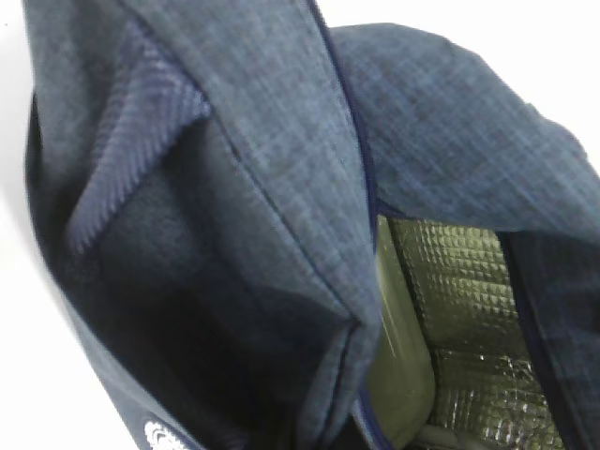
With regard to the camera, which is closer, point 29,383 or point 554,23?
point 29,383

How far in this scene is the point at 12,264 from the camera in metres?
0.243

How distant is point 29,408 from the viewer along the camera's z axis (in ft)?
0.772

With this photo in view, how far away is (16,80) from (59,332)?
135 mm

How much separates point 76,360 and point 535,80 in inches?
17.69

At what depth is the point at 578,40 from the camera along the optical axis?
0.489m

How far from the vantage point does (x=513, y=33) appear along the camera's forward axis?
0.440m

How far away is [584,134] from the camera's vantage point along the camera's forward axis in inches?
18.71

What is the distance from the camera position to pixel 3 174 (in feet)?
0.804

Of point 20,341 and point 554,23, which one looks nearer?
point 20,341

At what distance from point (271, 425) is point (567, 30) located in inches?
20.48

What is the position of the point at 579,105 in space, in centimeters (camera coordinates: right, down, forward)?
(28.7, -10.7, 47.7)

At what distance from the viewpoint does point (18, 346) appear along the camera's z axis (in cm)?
23.8

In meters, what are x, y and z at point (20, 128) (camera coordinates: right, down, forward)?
(-0.148, -0.043, 0.246)

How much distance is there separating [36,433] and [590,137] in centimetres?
53.1

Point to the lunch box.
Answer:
(398, 375)

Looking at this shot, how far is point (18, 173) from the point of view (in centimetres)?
24.7
